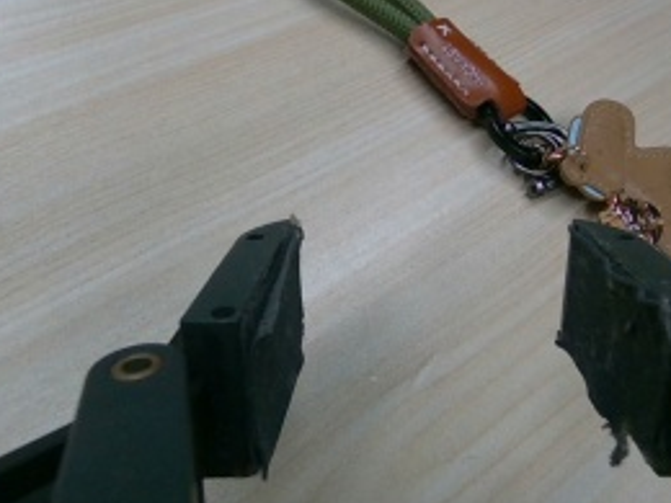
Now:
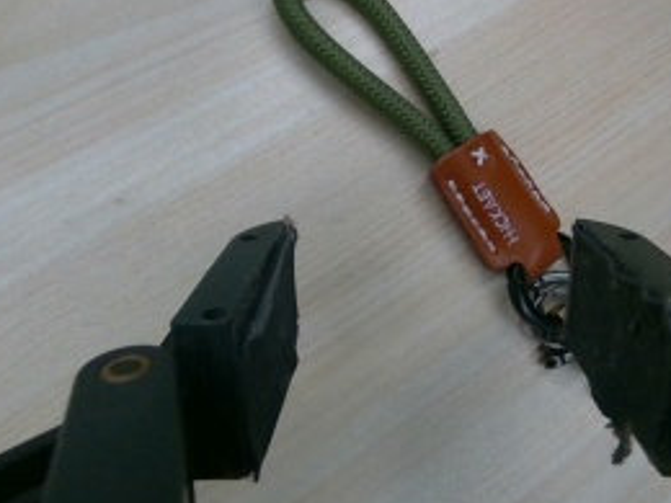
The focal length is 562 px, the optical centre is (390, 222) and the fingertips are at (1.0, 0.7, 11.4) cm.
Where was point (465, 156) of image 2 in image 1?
[432, 28]
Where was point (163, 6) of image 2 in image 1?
out of view
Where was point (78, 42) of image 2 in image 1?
out of view
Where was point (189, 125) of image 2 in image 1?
[204, 21]
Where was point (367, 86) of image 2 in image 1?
out of view
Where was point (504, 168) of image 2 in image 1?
[464, 40]
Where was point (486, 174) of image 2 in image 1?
[451, 40]
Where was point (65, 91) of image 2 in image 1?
out of view
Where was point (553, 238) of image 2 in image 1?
[516, 89]
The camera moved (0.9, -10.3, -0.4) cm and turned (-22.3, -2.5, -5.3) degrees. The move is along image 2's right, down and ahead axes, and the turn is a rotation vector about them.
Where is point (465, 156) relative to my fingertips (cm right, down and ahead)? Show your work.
In image 1: (432, 28)
Lens distortion: small
Without the rotation = (432, 28) rotated by (22.3, 2.5, 5.3) degrees = (506, -266)
Shift in y = -266 - 156 = -422 px
Pixels from centre = -266 - 222 = -488 px
Depth = (focal length * move down - pixels from centre * move ahead) / shift = (562 * (-10.3) - (-488) * (-0.4)) / (-422) = (-5788.6 - 195.2) / (-422) = -5983.8 / (-422) = 14.2 cm
Right of the camera = (x - centre x) * depth / focal length = (465 - 390) * 14.2 / 562 = 1.9 cm
Down from the camera = (y - centre y) * depth / focal length = (156 - 222) * 14.2 / 562 = -1.7 cm
From the fingertips = (right, down, depth) - fingertips = (1.9, -1.7, 14.2) - (1.0, 0.7, 11.4) = (0.9, -2.4, 2.8) cm
Between the fingers? no
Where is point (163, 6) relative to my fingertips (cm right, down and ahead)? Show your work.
In image 1: out of view, so can't triangulate
Estimated depth: about 14.2 cm
Right of the camera = (x - centre x) * depth / focal length = (163 - 390) * 14.2 / 562 = -5.7 cm
Down from the camera = (y - centre y) * depth / focal length = (6 - 222) * 14.2 / 562 = -5.5 cm
From the fingertips = (right, down, depth) - fingertips = (-5.7, -5.5, 14.2) - (1.0, 0.7, 11.4) = (-6.7, -6.2, 2.8) cm
Between the fingers? no
